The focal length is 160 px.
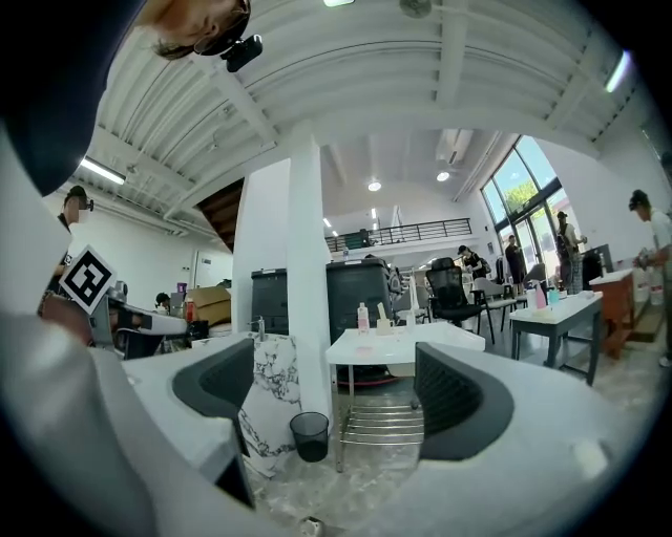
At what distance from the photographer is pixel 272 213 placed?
2154mm

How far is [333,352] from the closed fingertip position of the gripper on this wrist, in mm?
633

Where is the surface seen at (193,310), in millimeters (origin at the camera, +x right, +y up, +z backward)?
(-1451, -469, -1301)

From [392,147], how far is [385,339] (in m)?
5.921

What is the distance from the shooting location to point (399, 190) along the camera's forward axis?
19.439 ft

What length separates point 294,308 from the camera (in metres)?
1.009

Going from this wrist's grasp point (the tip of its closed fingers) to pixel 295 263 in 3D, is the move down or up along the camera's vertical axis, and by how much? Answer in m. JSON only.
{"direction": "up", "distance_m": 0.068}

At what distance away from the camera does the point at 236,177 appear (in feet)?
5.715

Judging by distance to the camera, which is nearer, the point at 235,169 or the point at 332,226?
the point at 235,169

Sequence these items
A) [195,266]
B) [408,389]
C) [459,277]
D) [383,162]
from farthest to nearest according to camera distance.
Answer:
[383,162]
[195,266]
[459,277]
[408,389]

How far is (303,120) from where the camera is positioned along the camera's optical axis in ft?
4.479

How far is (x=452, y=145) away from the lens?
11.056 ft

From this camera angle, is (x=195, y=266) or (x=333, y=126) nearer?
(x=333, y=126)

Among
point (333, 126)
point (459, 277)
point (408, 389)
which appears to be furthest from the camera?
point (459, 277)

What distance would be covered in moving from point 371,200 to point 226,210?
212.22 inches

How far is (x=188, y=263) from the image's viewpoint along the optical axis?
300.2 cm

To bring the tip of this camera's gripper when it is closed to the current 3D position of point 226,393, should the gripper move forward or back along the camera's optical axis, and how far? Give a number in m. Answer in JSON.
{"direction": "back", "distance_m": 0.056}

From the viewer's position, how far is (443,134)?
330.1 centimetres

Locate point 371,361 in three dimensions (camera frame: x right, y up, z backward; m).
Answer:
(0.155, -0.393, -0.586)

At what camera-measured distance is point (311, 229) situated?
3.604ft

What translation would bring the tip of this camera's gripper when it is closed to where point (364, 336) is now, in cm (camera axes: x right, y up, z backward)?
(20.3, -38.7, -82.9)

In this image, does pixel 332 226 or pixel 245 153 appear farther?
pixel 332 226

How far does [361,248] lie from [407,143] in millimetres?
4048

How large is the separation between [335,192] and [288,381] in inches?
263.35

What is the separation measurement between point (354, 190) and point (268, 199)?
5067 millimetres

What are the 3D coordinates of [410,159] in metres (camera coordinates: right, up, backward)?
(2.748, 3.817, -4.759)

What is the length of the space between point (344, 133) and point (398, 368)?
1.951 meters
